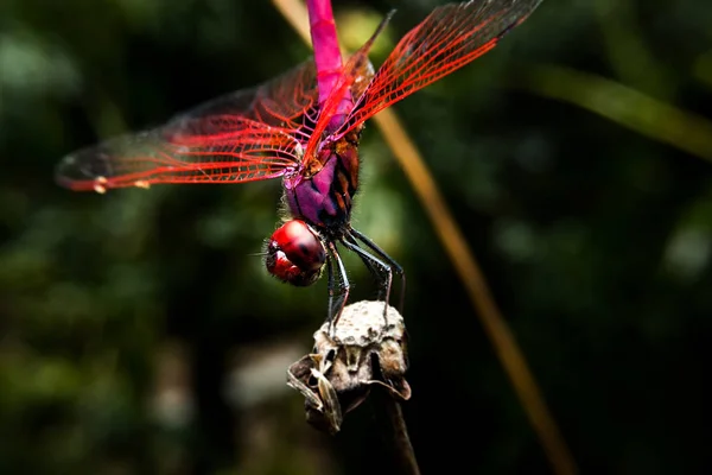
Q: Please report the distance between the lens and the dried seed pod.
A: Approx. 0.091 m
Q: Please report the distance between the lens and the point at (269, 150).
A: Approx. 0.102 m
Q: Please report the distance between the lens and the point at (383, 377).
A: Approx. 0.089 m
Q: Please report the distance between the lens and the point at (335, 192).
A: Approx. 0.100 m
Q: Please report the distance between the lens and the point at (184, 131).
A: Approx. 0.115 m
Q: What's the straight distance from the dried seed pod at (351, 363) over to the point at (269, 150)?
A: Approx. 0.021 m
